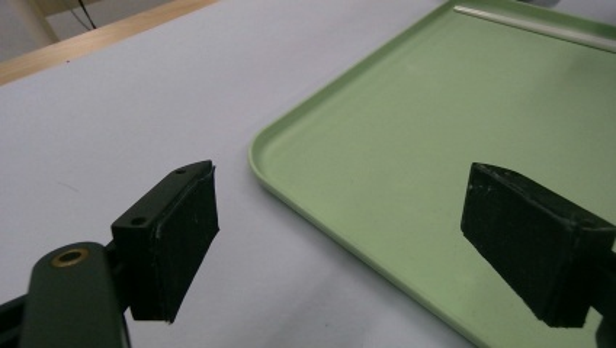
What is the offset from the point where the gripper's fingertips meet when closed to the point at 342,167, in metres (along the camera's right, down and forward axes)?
(0.014, -0.007, 0.106)

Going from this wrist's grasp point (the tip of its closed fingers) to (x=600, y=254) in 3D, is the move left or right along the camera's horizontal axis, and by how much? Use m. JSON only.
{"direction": "right", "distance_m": 0.049}

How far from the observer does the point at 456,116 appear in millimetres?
251

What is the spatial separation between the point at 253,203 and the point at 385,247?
3.36 inches

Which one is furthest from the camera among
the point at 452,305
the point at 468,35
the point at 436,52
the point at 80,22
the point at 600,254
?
the point at 80,22

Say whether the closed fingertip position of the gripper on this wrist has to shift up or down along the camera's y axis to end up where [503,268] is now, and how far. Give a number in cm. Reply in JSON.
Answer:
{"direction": "down", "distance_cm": 2.3}

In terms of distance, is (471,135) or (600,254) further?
(471,135)

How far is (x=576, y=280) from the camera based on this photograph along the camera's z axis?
0.212 ft

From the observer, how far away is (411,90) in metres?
0.273

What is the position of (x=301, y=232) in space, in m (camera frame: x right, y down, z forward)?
(-0.004, 0.035, 0.189)

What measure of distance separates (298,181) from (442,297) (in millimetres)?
107

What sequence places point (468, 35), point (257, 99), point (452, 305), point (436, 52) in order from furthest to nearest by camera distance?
point (468, 35) → point (436, 52) → point (257, 99) → point (452, 305)

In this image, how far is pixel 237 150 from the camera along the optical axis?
233 millimetres

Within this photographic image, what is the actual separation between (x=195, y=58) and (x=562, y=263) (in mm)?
326

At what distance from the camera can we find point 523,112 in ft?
0.833

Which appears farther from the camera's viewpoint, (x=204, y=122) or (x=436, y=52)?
(x=436, y=52)

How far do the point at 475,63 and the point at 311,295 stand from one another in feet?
0.880

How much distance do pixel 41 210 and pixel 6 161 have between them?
0.064 m

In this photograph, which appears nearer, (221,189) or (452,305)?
(452,305)

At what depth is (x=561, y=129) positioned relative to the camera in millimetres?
241

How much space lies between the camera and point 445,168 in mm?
216

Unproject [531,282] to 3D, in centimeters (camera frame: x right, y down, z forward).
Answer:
(5.2, 2.5, 7.3)

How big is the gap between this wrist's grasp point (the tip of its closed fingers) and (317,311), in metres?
0.084

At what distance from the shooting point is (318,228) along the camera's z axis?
190mm

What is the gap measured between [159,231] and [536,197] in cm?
8.6

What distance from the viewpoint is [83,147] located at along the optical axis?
0.772 feet

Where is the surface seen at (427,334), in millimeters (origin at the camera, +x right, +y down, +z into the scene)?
(58, 78, 152)
